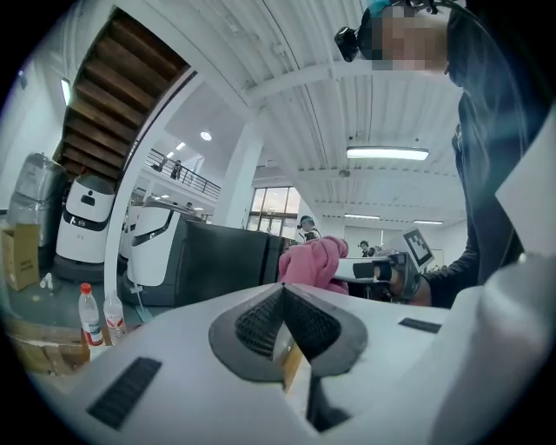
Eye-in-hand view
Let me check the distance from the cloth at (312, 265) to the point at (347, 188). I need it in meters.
3.588 meters

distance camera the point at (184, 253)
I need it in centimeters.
39.0 centimeters

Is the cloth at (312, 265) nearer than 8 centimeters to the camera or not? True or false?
false

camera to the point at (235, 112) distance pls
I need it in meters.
1.351 meters

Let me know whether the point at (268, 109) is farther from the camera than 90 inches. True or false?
false

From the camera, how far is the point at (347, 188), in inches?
124.9 inches

